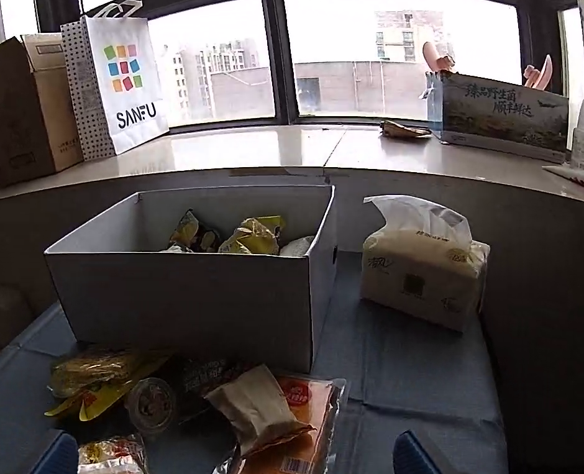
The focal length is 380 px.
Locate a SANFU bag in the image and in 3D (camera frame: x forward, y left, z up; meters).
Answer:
(121, 81), at (0.914, 0.436, 0.450)

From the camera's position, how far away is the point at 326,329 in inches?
15.77

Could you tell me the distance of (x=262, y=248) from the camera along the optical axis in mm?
447

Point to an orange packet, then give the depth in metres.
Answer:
(275, 460), 0.236 metres

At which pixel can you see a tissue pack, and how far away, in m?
(421, 274), 0.392 m

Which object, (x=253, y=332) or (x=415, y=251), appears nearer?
(x=253, y=332)

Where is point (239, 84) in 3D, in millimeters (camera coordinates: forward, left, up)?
(1094, 140, 471)

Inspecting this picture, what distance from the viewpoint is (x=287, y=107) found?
105.8 cm

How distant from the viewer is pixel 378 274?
42.4 centimetres

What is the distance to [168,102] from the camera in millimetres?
1152

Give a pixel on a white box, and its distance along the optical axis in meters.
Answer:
[189,292], 0.329 meters

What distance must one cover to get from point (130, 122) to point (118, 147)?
0.320 feet

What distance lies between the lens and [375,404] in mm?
299

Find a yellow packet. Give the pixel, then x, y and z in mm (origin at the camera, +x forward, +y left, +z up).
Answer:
(102, 376), at (280, 160, -115)

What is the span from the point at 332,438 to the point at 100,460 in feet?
0.602

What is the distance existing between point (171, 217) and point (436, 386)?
41.2 cm

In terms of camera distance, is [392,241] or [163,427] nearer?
[163,427]

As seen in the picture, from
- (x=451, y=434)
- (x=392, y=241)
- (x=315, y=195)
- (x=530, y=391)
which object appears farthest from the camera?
(x=530, y=391)

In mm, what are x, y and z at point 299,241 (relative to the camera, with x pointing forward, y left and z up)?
(453, -8, -6)

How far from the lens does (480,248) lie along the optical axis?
40.0 cm

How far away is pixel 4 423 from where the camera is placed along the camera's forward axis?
10.52 inches

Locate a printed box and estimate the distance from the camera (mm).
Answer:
(505, 112), 697 mm

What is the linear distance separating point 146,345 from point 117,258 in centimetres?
10.6
